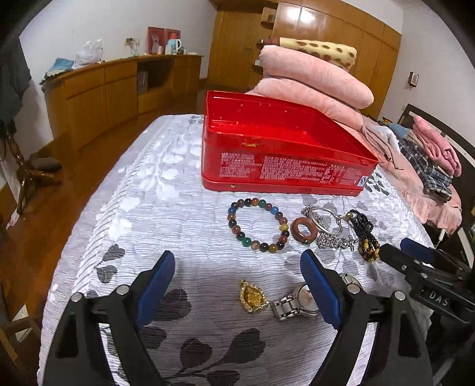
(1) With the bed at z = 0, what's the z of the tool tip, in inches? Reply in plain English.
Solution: I'd estimate 0.8 in.
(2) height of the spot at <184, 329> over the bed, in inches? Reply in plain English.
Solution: It's 0.0 in up.
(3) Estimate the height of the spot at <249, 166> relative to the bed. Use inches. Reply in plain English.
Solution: It's 1.4 in up.
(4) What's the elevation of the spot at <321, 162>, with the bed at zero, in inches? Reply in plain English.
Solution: Its height is 2.0 in.
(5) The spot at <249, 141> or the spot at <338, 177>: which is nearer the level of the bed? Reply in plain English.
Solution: The spot at <338, 177> is lower.
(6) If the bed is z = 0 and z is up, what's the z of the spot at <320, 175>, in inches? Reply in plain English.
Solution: Its height is 1.2 in.
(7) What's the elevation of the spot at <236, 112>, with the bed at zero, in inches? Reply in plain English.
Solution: It's 1.0 in up.
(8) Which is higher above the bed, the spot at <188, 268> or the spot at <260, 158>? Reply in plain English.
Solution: The spot at <260, 158> is higher.
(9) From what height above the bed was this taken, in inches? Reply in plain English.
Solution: It's 5.3 in up.
